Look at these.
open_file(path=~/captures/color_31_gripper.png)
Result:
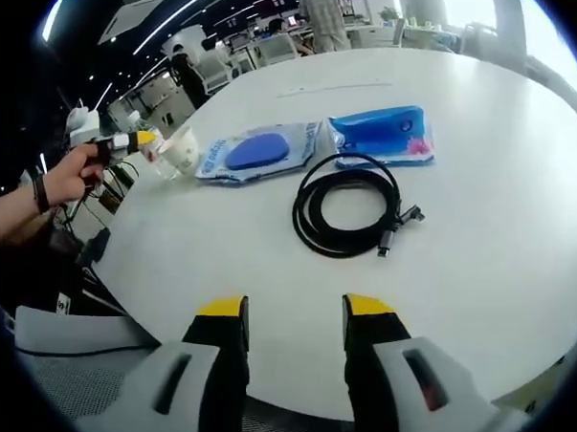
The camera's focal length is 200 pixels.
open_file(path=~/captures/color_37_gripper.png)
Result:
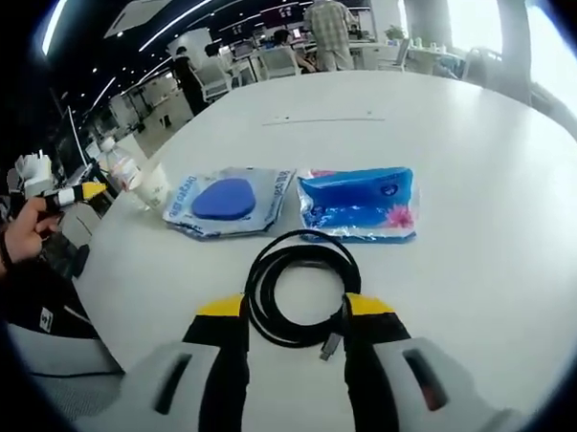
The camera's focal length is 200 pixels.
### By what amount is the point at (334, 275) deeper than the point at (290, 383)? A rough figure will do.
58 millimeters

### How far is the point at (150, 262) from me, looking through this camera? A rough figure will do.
254 millimeters

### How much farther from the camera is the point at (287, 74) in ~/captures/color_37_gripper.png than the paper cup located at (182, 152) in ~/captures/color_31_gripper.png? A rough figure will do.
1679 millimeters

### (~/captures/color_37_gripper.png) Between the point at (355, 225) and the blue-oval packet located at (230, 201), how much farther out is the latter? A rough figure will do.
67 millimeters

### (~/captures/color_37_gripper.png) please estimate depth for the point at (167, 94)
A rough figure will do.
3496 millimeters

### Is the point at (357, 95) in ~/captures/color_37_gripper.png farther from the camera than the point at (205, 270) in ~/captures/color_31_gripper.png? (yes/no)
Yes

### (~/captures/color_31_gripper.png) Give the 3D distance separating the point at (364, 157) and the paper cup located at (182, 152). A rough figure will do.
288 millimeters

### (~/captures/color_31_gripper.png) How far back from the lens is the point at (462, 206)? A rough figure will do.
151 millimeters

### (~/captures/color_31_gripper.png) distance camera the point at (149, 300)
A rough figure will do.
213 millimeters

